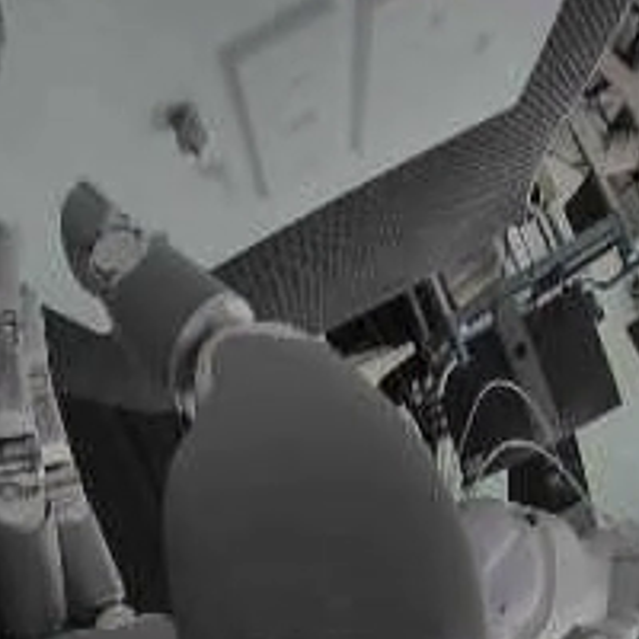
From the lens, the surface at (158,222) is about 24 cm away.
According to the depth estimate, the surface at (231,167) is 24 cm from the camera.
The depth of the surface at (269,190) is 27 cm.
